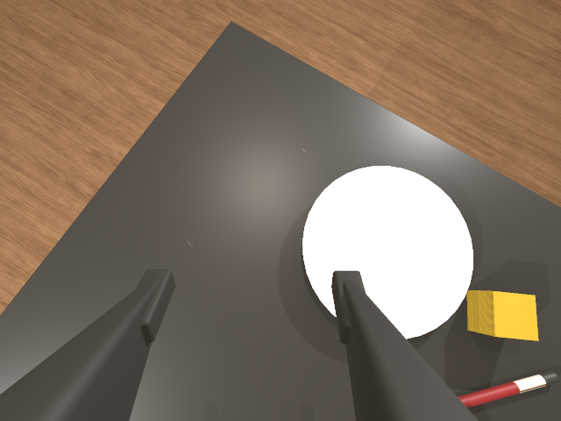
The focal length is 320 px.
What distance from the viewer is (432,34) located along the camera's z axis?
1397 mm

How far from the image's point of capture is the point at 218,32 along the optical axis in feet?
4.42

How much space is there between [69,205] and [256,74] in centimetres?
111.5

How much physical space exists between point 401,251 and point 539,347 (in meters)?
0.14

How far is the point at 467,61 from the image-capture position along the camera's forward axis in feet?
4.51

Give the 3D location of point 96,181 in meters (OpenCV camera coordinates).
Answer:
(-0.674, -0.108, 1.185)

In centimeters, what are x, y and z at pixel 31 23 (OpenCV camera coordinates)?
(-101.2, -76.2, 131.4)

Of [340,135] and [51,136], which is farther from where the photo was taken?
[51,136]

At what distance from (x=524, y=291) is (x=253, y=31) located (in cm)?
138.8

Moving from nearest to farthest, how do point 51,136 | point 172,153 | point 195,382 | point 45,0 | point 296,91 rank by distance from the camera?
point 195,382 → point 172,153 → point 296,91 → point 51,136 → point 45,0

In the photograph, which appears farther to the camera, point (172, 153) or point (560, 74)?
point (560, 74)

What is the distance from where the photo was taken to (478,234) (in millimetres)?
305

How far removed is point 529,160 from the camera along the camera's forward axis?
1289 mm

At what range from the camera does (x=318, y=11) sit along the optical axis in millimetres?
1394

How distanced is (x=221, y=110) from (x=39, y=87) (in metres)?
1.34

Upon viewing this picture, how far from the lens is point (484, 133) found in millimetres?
1305

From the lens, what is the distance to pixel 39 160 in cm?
119.1
